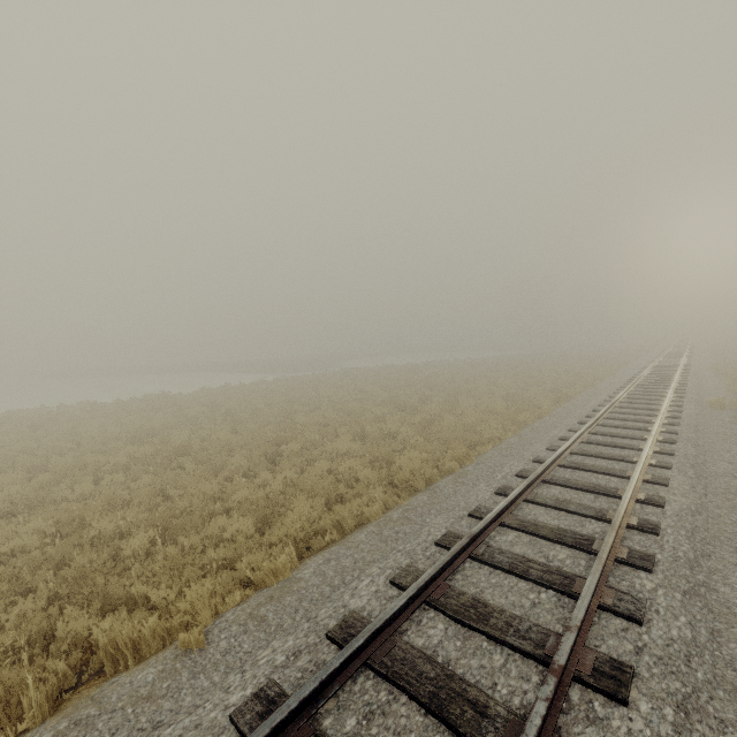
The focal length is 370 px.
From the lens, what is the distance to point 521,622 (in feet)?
12.8

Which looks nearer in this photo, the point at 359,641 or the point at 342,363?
the point at 359,641

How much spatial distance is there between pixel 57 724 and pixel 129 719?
2.17 ft

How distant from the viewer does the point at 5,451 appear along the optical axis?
12.3 meters

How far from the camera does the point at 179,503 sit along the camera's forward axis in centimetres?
854

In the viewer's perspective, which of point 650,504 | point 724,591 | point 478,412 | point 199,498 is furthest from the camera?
point 478,412

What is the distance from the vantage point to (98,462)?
1118 cm

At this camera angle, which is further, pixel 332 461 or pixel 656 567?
pixel 332 461

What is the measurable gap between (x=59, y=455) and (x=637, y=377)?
86.5 feet

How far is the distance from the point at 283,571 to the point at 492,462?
591cm

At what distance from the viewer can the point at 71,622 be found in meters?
4.67

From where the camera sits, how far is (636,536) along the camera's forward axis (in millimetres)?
5484

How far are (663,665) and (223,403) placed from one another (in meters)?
21.1

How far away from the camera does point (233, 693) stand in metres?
3.34

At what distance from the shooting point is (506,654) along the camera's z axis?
359 centimetres

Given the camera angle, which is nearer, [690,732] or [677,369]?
[690,732]

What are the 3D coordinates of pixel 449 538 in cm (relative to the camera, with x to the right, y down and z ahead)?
(122, 256, 556)

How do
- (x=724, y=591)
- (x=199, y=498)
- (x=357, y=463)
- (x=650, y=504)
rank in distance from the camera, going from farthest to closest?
(x=357, y=463)
(x=199, y=498)
(x=650, y=504)
(x=724, y=591)

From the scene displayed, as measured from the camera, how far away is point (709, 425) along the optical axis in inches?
454

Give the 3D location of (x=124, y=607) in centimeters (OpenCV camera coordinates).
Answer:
(-338, 331, 511)
